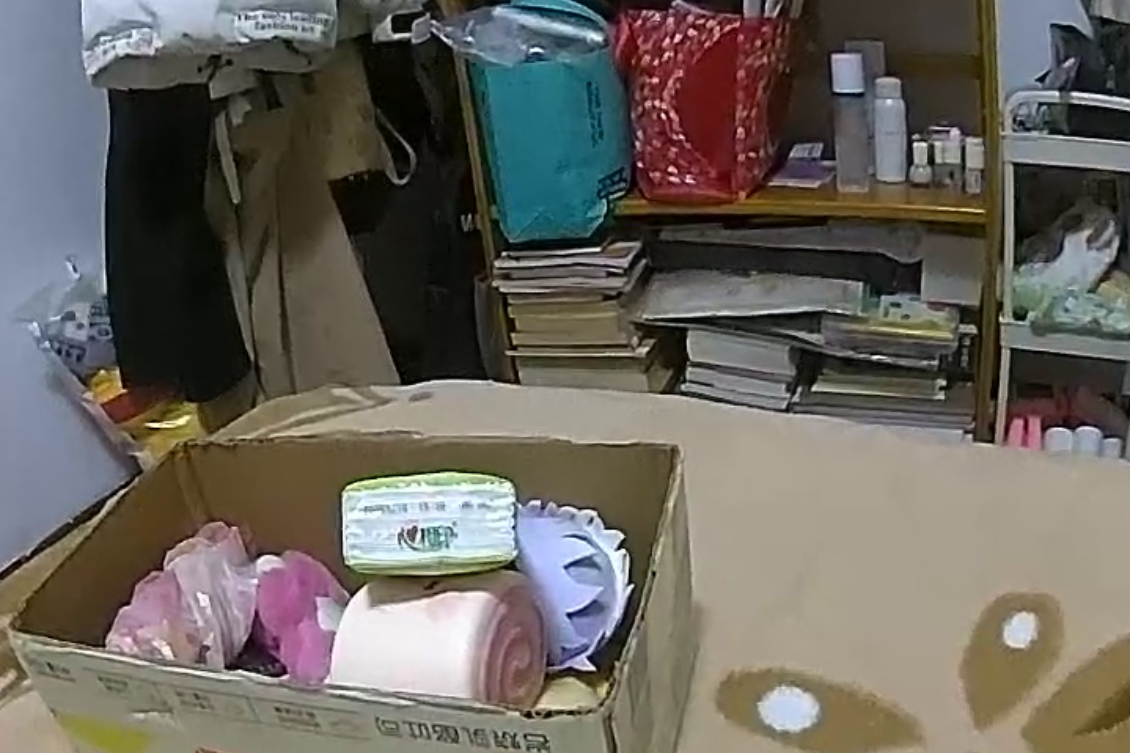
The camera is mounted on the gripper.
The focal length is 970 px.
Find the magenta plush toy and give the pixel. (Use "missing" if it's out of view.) 300,607
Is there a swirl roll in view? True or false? True.
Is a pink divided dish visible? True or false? False.
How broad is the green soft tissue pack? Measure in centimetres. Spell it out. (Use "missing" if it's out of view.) Three centimetres.
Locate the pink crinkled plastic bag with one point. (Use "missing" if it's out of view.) 186,607
